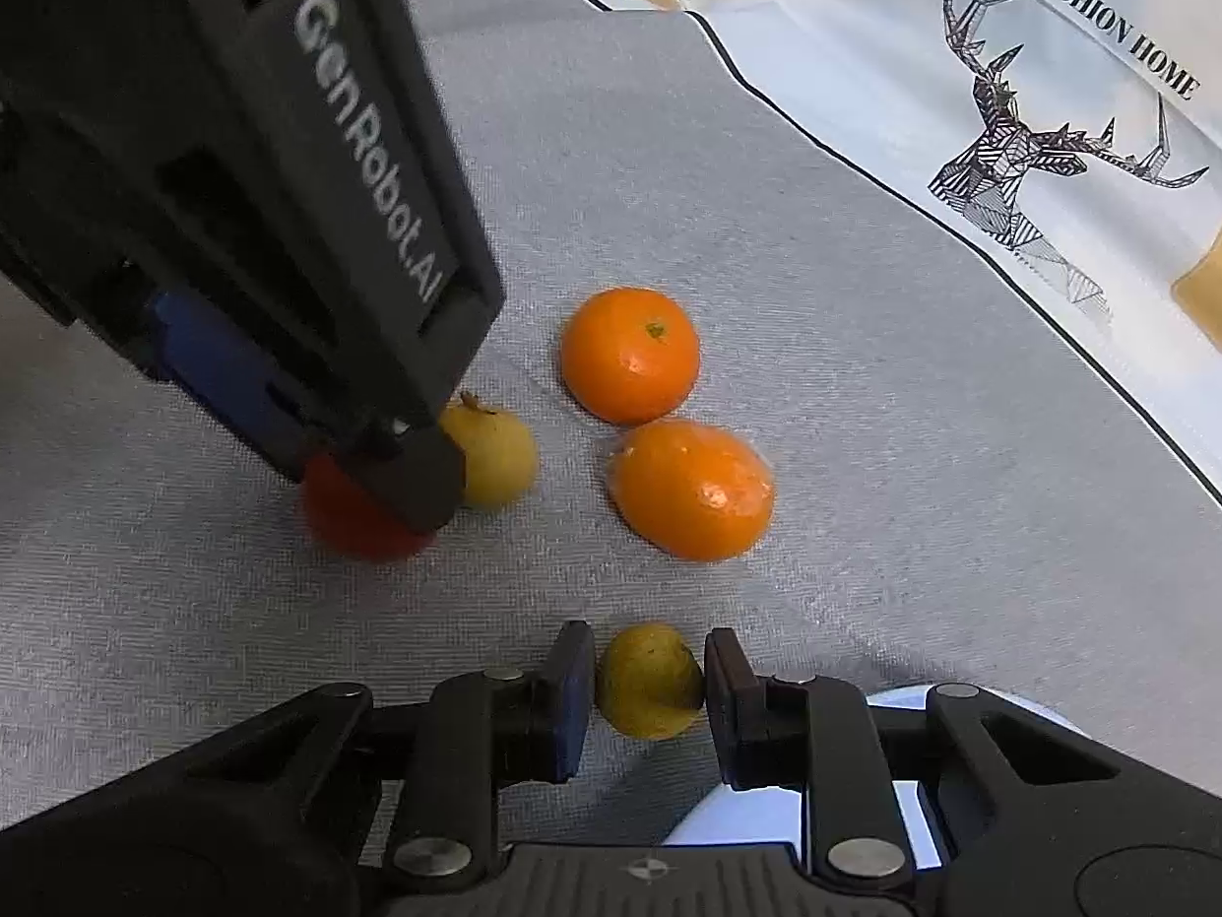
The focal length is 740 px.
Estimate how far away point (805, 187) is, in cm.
30.1
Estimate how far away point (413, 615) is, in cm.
17.0
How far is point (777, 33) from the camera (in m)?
0.349
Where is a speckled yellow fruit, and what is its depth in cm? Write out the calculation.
Location: (649, 679)
Endpoints: (650, 622), (650, 739)
Size in the image = 739 - 622 = 117 px
True size ~ 2.4 cm
Distance from the camera = focal length * true size / size in the image = 740 * 2.4 / 117 = 15.2 cm
